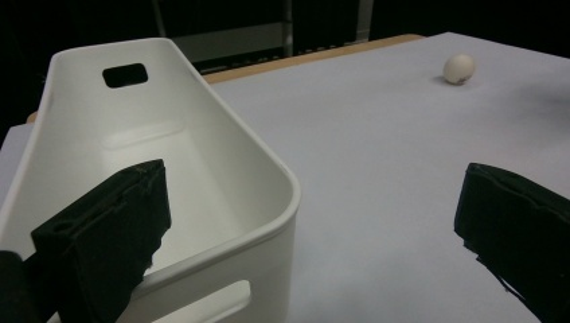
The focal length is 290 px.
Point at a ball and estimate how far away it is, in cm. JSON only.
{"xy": [459, 67], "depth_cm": 40.2}
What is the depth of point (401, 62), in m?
0.504
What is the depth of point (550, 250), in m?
0.062
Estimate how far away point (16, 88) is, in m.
0.963
